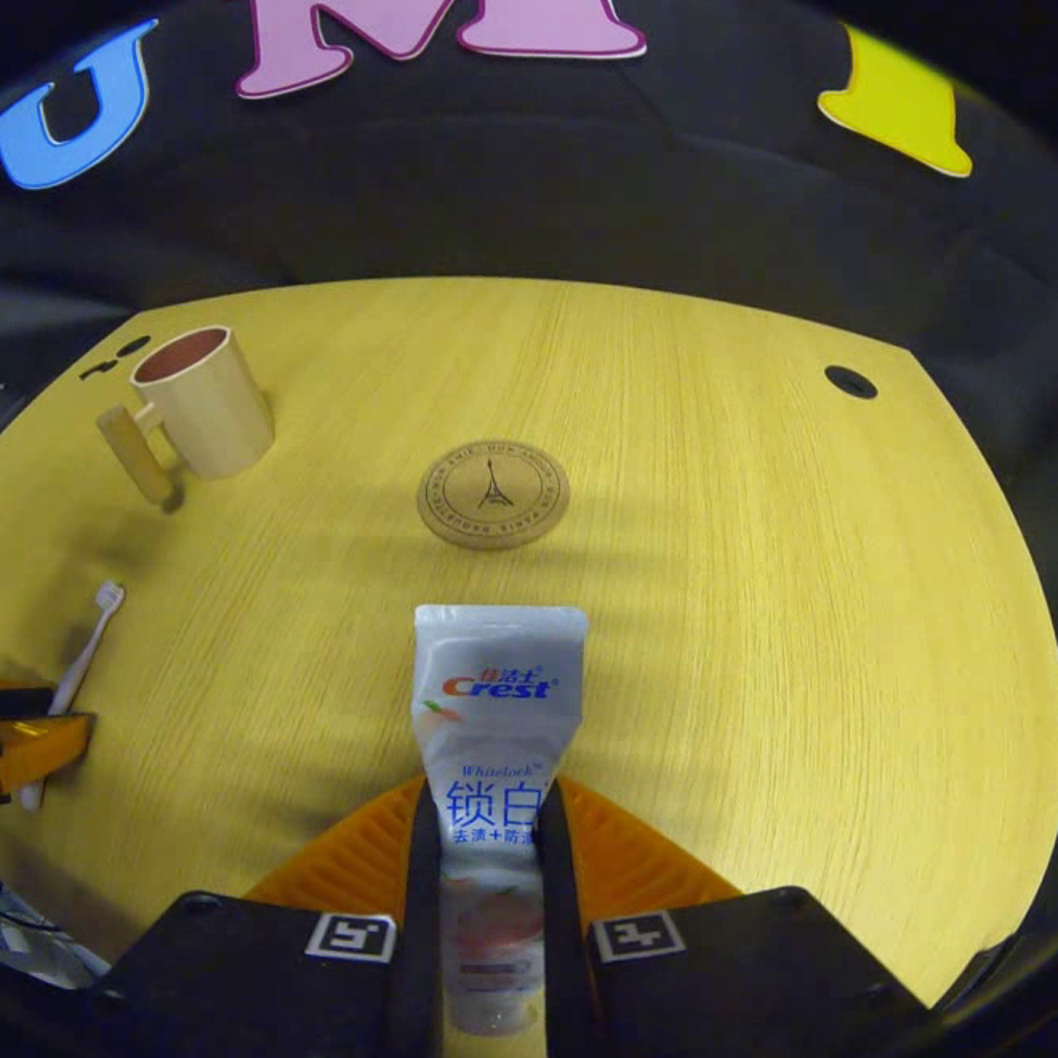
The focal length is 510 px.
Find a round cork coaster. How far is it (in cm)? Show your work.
Pixel: (493, 487)
Edges: (418, 494), (567, 494)
Size in pixels = 567 - 418 = 149 px
Actual size ≈ 9.0 cm
Distance = focal length × actual size / size in pixels = 510 × 9.0 / 149 = 30.8 cm
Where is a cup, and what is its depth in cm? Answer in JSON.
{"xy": [202, 399], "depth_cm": 28.7}
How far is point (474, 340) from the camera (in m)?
0.42
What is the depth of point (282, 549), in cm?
29.7
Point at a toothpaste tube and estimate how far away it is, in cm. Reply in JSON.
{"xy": [501, 650], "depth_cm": 14.0}
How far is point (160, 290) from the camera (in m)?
0.53
